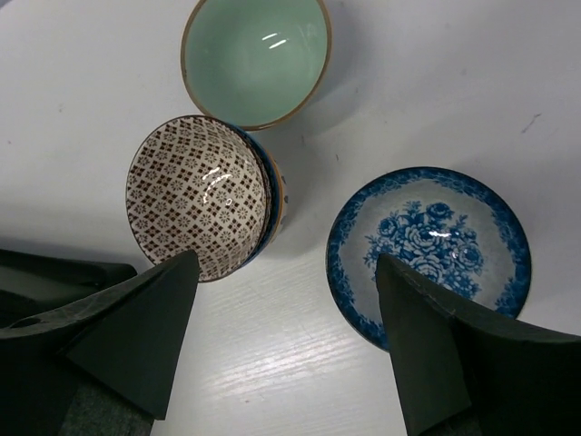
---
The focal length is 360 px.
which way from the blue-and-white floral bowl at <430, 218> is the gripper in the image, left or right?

Left

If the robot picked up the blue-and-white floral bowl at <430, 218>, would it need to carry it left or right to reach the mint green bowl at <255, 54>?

Left

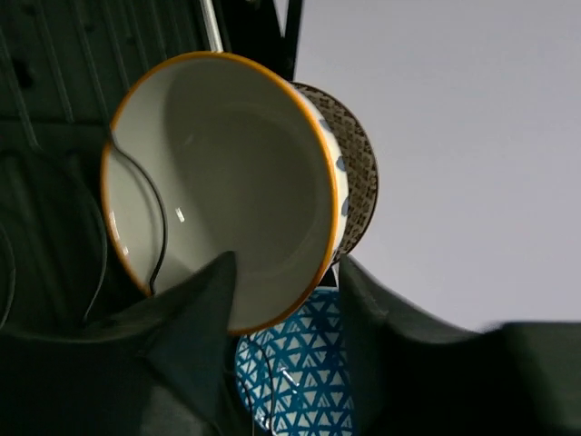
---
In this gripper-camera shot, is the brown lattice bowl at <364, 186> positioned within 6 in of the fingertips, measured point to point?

Yep

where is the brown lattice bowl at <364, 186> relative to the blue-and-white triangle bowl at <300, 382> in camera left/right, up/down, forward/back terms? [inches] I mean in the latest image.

1.4 in to the right, 5.7 in up and 2.6 in back

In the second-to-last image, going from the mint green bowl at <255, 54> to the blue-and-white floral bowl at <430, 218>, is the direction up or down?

Down

